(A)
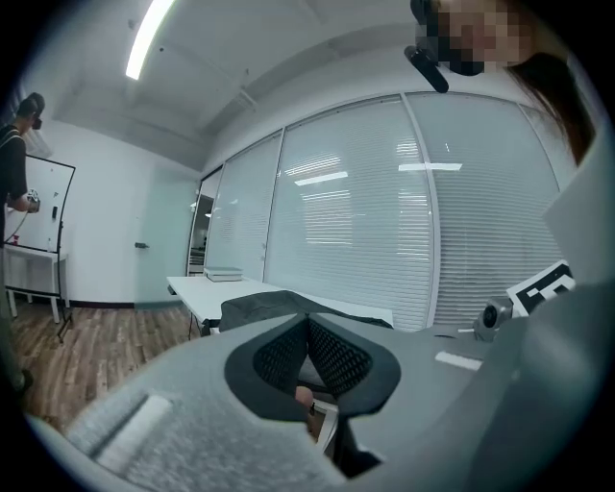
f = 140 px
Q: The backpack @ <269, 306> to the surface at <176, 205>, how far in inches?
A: approx. 113.7 inches
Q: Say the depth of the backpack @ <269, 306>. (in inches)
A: approx. 16.8 inches
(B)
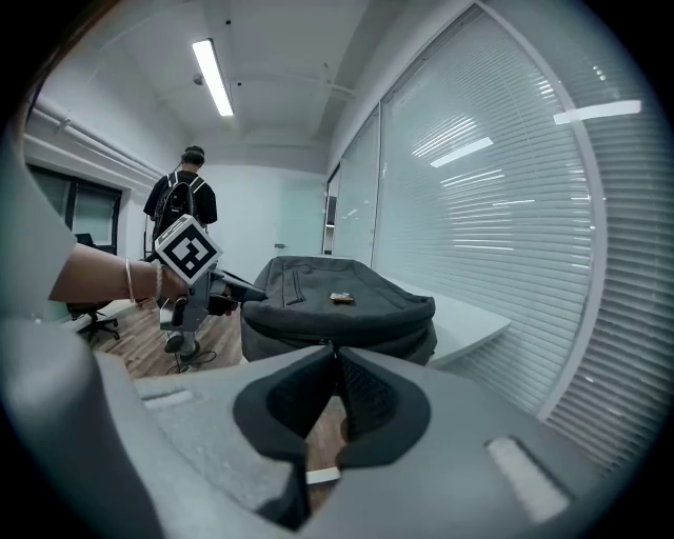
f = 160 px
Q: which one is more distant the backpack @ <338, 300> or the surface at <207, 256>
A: the backpack @ <338, 300>
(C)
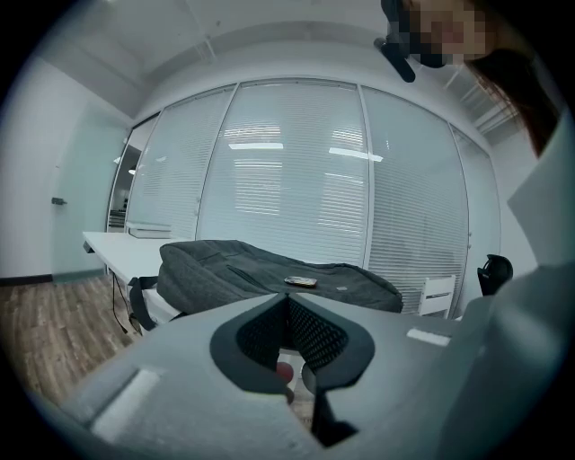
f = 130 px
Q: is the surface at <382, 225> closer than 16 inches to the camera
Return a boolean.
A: false
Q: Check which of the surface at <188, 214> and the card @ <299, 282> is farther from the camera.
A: the surface at <188, 214>
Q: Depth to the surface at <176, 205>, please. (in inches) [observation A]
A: approx. 79.9 inches
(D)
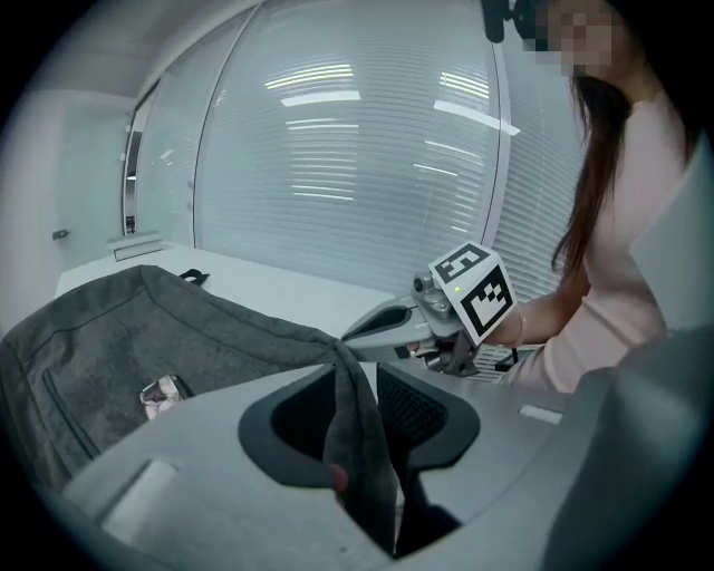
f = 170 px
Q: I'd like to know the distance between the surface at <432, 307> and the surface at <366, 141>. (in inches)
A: approx. 18.4 inches
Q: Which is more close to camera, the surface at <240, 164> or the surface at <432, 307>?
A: the surface at <432, 307>
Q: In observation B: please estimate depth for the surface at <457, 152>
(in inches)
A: approx. 19.1 inches
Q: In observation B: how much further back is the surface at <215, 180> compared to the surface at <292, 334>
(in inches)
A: approx. 91.4 inches
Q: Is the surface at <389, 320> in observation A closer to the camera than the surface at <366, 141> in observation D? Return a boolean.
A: false
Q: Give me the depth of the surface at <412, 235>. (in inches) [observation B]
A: approx. 30.8 inches
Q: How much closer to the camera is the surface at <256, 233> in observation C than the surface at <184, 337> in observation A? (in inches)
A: 16.5 inches
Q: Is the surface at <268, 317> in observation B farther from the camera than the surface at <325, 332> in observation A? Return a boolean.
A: true
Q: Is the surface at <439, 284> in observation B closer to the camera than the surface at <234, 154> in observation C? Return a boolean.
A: true
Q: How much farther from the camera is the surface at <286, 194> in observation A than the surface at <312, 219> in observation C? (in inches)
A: 13.4 inches
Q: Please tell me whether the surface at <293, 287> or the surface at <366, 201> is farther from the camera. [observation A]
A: the surface at <293, 287>
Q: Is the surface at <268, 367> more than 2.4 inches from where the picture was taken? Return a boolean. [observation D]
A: true
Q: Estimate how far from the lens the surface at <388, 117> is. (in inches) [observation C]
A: approx. 30.5 inches
